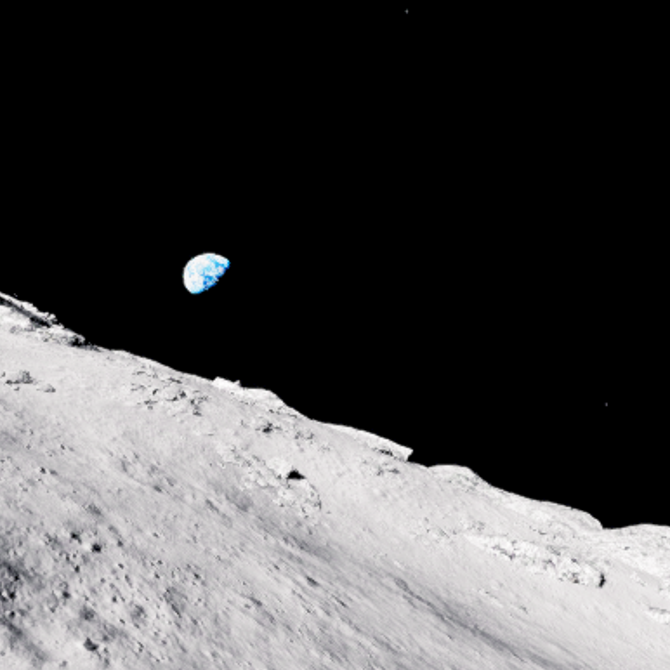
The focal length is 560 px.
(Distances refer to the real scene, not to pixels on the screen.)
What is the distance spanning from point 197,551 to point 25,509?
6761mm

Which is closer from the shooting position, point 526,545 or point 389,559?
point 389,559

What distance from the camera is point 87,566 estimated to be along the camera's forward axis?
18.9 meters

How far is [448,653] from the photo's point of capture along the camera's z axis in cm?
2267

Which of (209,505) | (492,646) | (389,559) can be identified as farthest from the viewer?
(389,559)

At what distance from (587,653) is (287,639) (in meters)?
25.5

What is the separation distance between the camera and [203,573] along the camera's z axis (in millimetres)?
21759

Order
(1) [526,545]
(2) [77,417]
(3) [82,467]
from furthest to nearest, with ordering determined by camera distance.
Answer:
1. (1) [526,545]
2. (2) [77,417]
3. (3) [82,467]

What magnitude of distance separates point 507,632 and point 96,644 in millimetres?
26206

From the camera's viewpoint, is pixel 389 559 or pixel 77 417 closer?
pixel 389 559

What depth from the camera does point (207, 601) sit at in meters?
19.4

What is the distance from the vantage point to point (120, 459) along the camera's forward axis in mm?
36070

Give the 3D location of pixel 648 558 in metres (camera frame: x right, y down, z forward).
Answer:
(32.70, 23.40, 52.52)

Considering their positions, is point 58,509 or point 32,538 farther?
point 58,509

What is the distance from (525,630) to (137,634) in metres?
27.6

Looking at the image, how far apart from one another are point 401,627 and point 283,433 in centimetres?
3339

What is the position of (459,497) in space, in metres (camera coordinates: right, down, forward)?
(13.57, 17.85, 57.34)

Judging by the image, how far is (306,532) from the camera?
1448 inches

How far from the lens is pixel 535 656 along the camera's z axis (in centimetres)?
2885

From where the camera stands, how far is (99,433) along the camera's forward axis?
4050 centimetres

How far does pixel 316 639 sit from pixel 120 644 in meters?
7.15

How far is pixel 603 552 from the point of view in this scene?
5365 centimetres

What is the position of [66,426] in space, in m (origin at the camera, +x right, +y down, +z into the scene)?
(-17.95, 6.56, 39.31)
